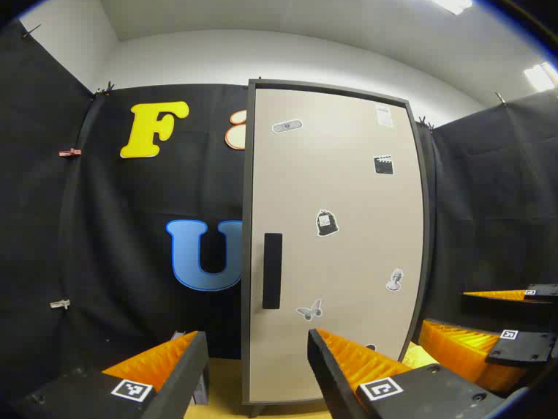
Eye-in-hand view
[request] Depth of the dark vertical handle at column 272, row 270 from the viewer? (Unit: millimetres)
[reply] 365 millimetres
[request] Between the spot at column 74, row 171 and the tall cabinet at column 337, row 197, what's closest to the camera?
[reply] the tall cabinet at column 337, row 197
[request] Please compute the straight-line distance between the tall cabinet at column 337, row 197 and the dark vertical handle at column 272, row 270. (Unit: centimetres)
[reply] 19.0 centimetres
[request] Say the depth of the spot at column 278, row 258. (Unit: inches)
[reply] 14.4 inches
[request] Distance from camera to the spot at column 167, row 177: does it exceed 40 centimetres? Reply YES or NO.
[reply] YES
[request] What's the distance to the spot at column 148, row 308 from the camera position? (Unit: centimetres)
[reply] 74.8 centimetres
